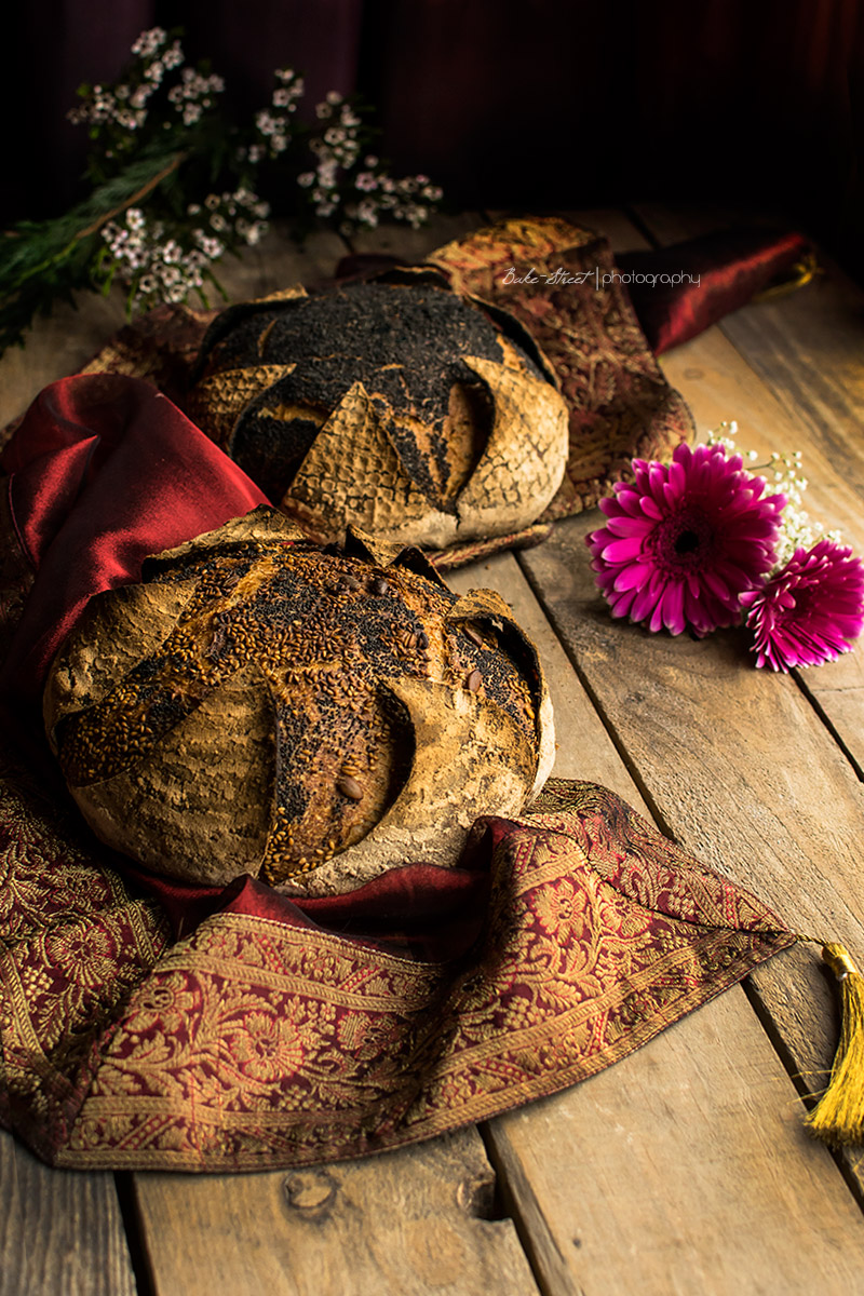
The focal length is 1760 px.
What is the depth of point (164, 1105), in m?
0.711
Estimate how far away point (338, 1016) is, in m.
0.742
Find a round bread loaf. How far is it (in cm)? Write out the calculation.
Location: (294, 711)
Opposite edges: (45, 711), (547, 714)
Span in pixels = √((547 - 45)² + (714 - 711)²) = 502 px
Real span ≈ 22.0 cm
Depth = focal length × real span / span in pixels = 1760 × 22.0 / 502 = 77.1 cm
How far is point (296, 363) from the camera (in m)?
0.957
